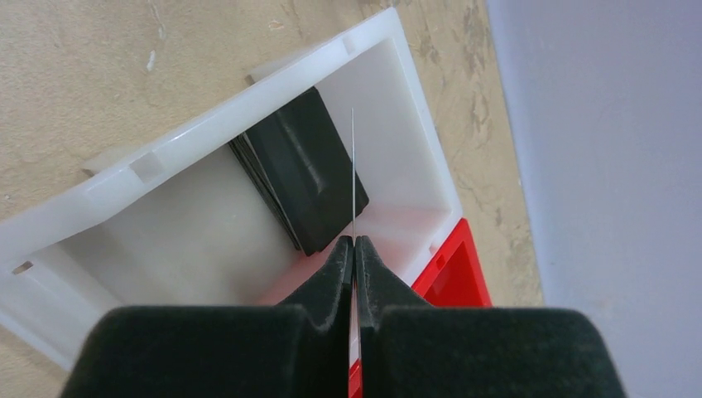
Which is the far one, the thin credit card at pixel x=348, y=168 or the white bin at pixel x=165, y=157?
thin credit card

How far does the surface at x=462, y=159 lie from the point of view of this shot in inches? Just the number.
14.0

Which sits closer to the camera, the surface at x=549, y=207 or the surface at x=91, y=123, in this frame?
surface at x=91, y=123

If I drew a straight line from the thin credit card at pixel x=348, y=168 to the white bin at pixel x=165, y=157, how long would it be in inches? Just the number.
5.4

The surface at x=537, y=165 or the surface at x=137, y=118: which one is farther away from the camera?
surface at x=537, y=165

